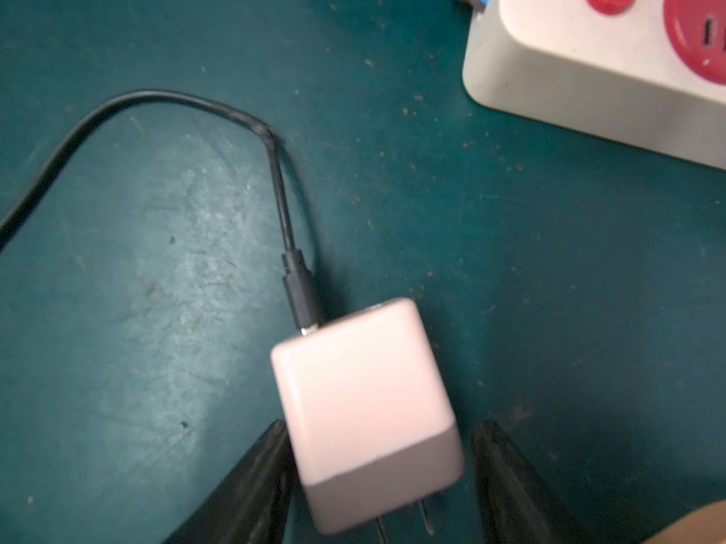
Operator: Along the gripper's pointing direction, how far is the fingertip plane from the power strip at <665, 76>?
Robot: About 1.8 in along the axis.
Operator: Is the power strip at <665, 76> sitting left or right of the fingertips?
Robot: The answer is right.
